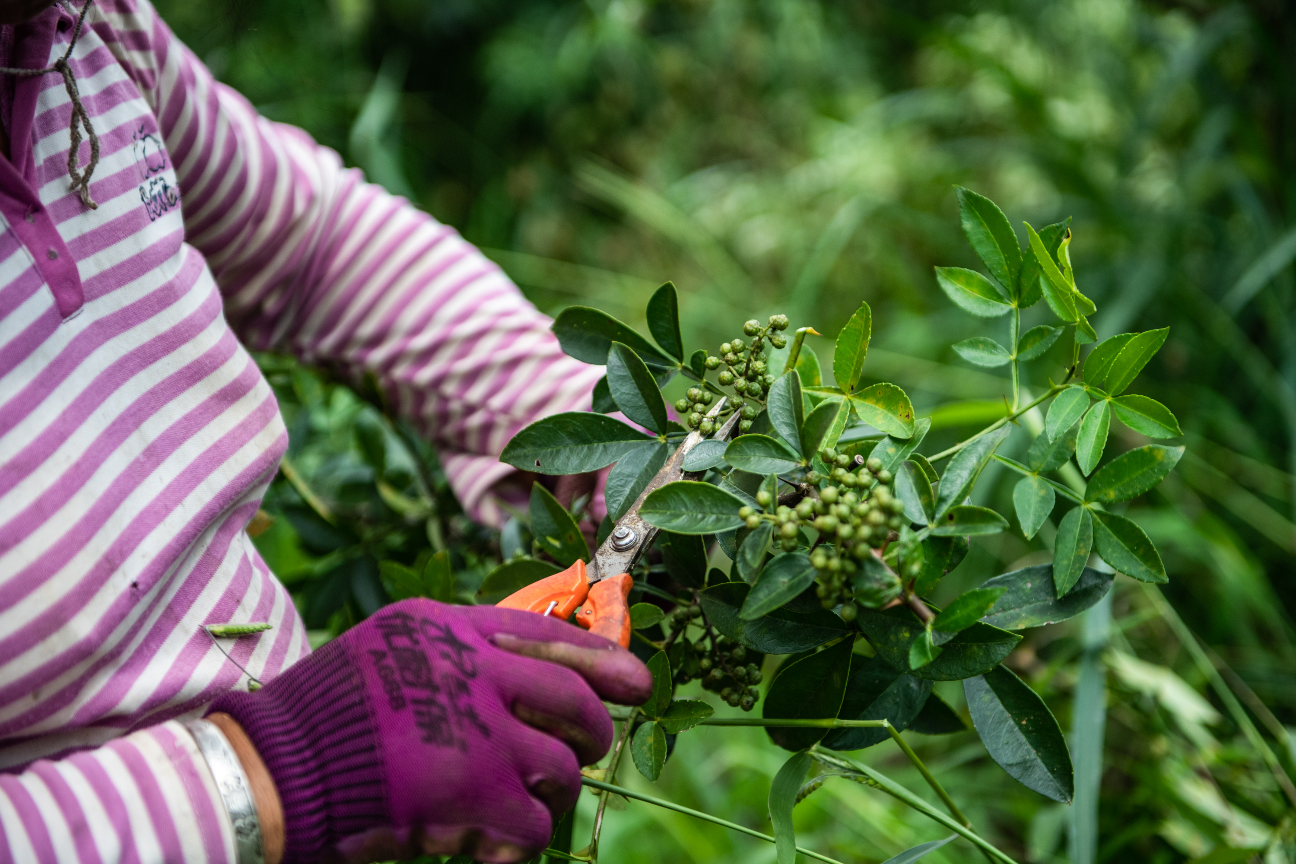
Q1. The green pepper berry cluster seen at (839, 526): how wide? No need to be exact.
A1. From the image, the width of the green pepper berry cluster seen at (839, 526) is estimated at 6 cm.

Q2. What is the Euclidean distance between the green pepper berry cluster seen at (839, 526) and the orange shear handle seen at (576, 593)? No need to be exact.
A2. The distance of the green pepper berry cluster seen at (839, 526) from the orange shear handle seen at (576, 593) is about 12 cm.

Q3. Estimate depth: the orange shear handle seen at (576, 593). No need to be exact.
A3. Looking through the camera, the orange shear handle seen at (576, 593) is about 45 cm away.

